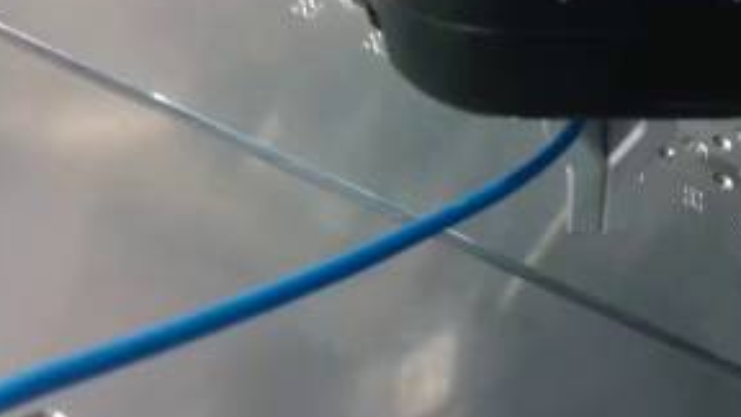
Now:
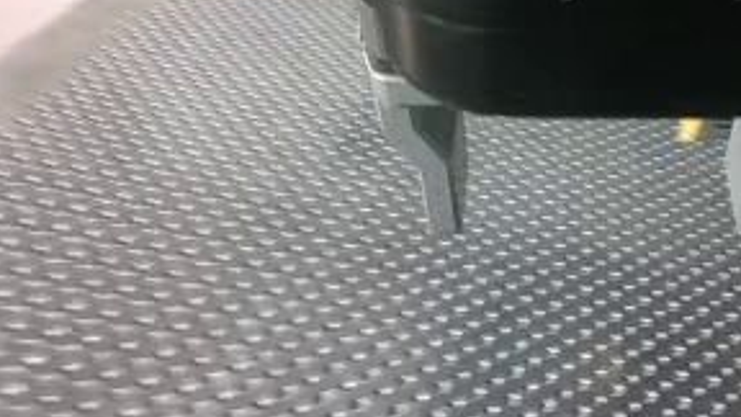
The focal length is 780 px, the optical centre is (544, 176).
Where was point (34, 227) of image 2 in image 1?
out of view
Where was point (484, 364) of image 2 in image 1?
out of view
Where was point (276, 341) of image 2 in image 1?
out of view
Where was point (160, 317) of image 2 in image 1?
out of view
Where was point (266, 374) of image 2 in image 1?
out of view
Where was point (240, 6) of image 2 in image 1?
out of view
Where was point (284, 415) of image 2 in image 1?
out of view
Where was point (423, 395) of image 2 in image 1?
out of view
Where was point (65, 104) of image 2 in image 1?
out of view
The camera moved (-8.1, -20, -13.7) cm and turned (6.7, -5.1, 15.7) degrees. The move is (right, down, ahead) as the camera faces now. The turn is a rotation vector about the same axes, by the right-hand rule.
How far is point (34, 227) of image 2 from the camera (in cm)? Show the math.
Same point in image 1: out of view, so can't triangulate
Estimated depth ≈ 48.1 cm
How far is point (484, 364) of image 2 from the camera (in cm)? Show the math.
Same point in image 1: out of view, so can't triangulate
Estimated depth ≈ 45.9 cm
